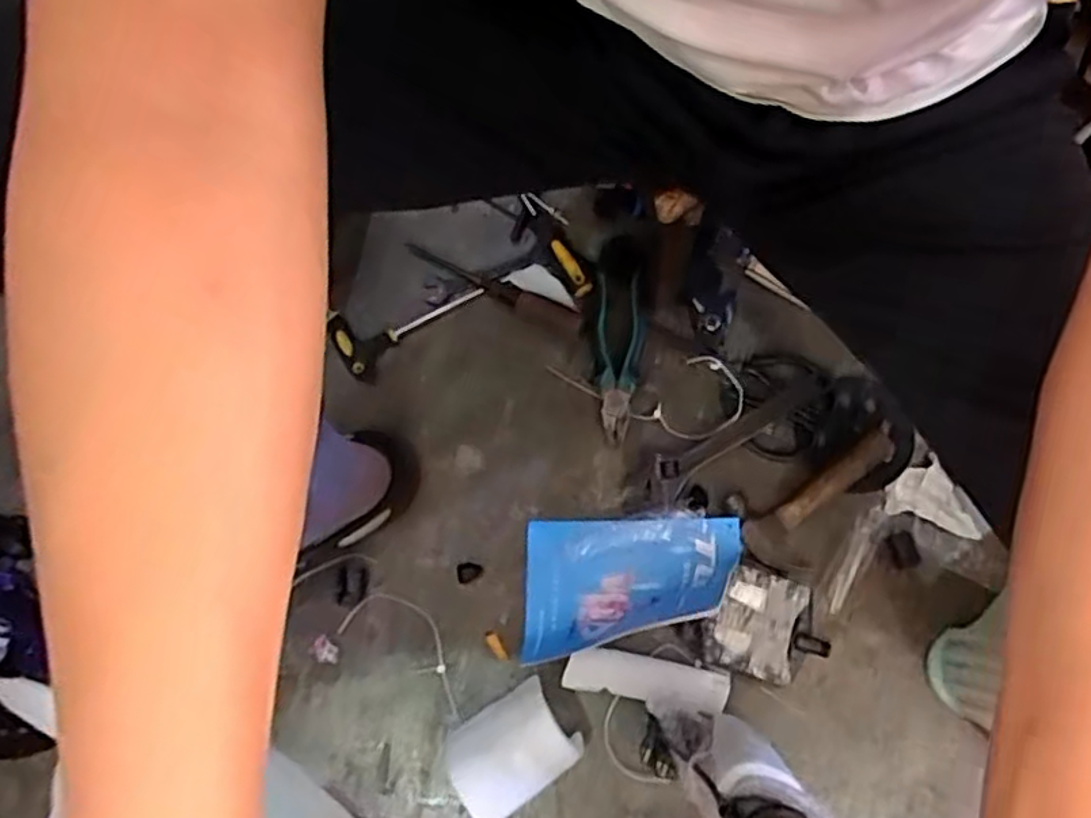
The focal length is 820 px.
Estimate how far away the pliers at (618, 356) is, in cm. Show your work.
Opposite edges: (618, 279), (618, 441)
Physical size parallel to the image plane ≈ 16.8 cm
Size in pixels = 441 − 279 = 162 px
Distance = focal length × physical size ÷ size in pixels = 820 × 16.8 ÷ 162 = 85.0 cm
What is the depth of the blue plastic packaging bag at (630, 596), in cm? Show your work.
Opposite edges: (524, 570), (740, 561)
Physical size parallel to the image plane ≈ 20.5 cm
Size in pixels = √((740 − 524)² + (570 − 561)²) = 216 px
Distance = focal length × physical size ÷ size in pixels = 820 × 20.5 ÷ 216 = 77.8 cm
